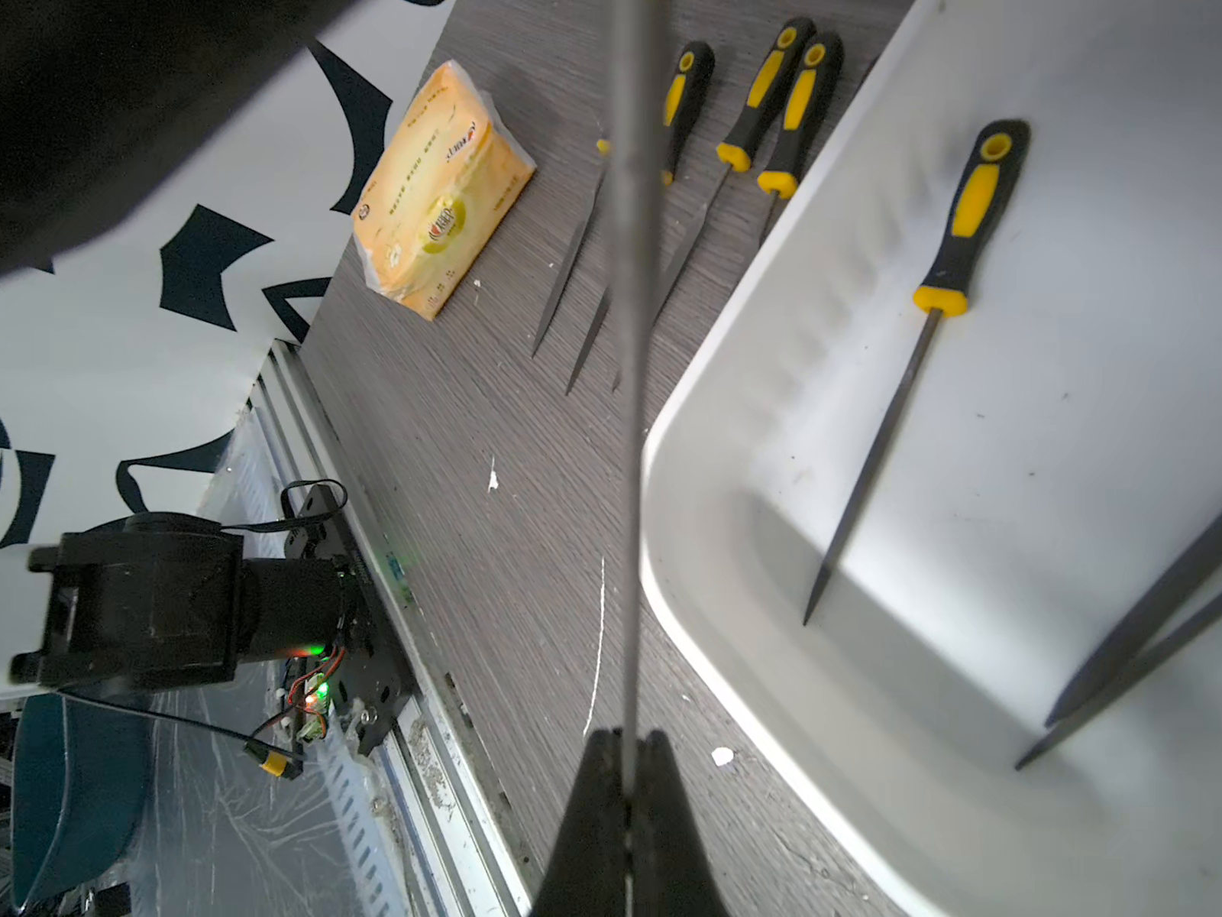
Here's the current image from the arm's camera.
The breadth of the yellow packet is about 13.4 cm.
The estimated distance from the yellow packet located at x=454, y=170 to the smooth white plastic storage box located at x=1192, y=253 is 33.2 cm.
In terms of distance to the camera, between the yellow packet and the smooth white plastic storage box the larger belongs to the yellow packet.
